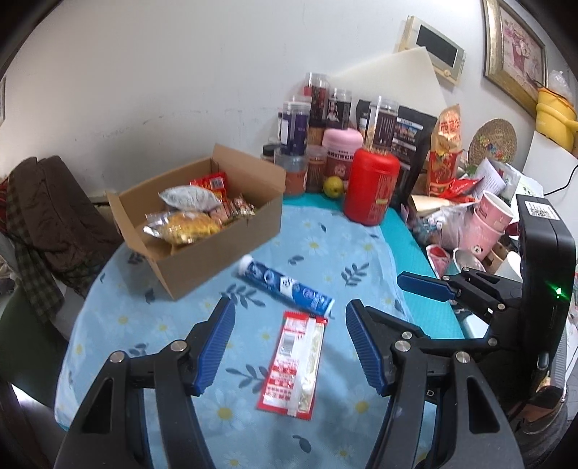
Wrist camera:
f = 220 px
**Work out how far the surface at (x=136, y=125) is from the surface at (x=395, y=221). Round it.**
~86 cm

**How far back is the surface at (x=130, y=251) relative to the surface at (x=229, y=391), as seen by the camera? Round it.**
~14 cm

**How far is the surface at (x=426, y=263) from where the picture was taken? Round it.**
~37 cm

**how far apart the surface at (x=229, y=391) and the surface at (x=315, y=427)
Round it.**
~10 cm

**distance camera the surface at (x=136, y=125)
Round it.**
~55 cm

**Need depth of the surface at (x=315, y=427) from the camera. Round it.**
~17 cm

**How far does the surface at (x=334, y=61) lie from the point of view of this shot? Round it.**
~44 cm

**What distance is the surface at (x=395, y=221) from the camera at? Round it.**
~48 cm

